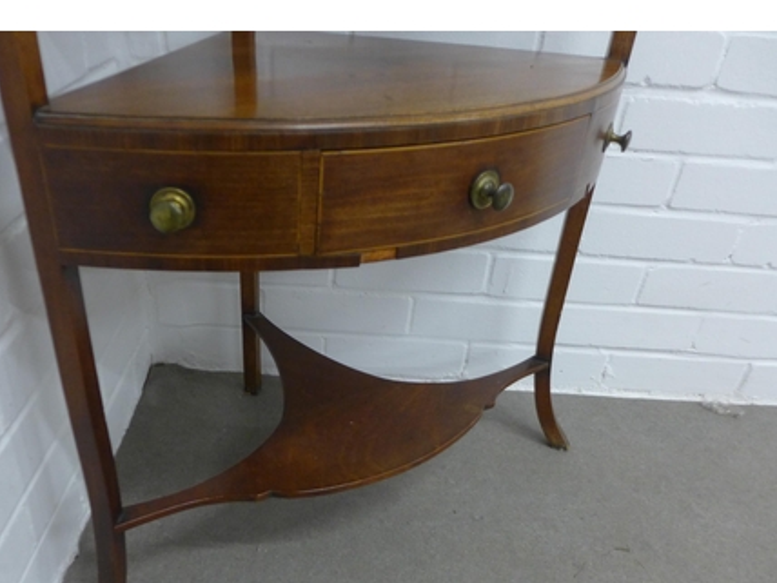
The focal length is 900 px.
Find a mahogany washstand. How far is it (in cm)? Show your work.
Location: (300, 207)
Endpoints: (49, 316), (616, 104)
Size in pixels = sqrt((616 - 49)^2 + (316 - 104)^2) = 605 px
Physical size ≈ 52.5 cm
Distance from the camera = focal length * physical size / size in pixels = 900 * 52.5 / 605 = 78.1 cm
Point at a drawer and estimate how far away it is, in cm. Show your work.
Location: (445, 186)
Endpoints: (322, 211), (598, 149)
Size in pixels = sqrt((598 - 322)^2 + (211 - 149)^2) = 283 px
Physical size ≈ 24.5 cm
Distance from the camera = focal length * physical size / size in pixels = 900 * 24.5 / 283 = 77.9 cm
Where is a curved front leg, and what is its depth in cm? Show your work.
Location: (554, 318)
Endpoints: (549, 444), (590, 189)
Size in pixels = sqrt((590 - 549)^2 + (444 - 189)^2) = 258 px
Physical size ≈ 34.9 cm
Distance from the camera = focal length * physical size / size in pixels = 900 * 34.9 / 258 = 121.7 cm
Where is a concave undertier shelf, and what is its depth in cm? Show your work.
Location: (338, 431)
Endpoints: (124, 511), (545, 365)
Size in pixels = sqrt((545 - 124)^2 + (511 - 365)^2) = 446 px
Physical size ≈ 54.7 cm
Distance from the camera = focal length * physical size / size in pixels = 900 * 54.7 / 446 = 110.4 cm
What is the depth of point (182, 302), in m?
1.43
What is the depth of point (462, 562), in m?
1.13
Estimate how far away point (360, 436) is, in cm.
108.9
